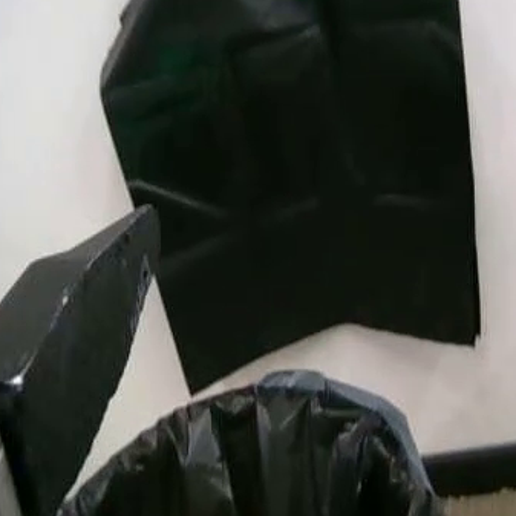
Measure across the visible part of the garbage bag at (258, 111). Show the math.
Real span ≈ 29.4 cm
Endpoints: (108, 124), (464, 94)
Span in the image = √((464 − 108)² + (124 − 94)²) = 357 px
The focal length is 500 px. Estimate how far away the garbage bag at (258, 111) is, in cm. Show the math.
Distance from the camera = focal length × real span ÷ span in the image = 500 × 29.4 ÷ 357 = 41.2 cm
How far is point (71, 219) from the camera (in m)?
0.508
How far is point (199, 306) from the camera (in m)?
0.485
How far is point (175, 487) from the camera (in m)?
0.371
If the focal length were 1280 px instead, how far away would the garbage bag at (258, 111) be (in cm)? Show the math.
Distance from the camera = focal length × real span ÷ span in the image = 1280 × 29.4 ÷ 357 = 105.4 cm
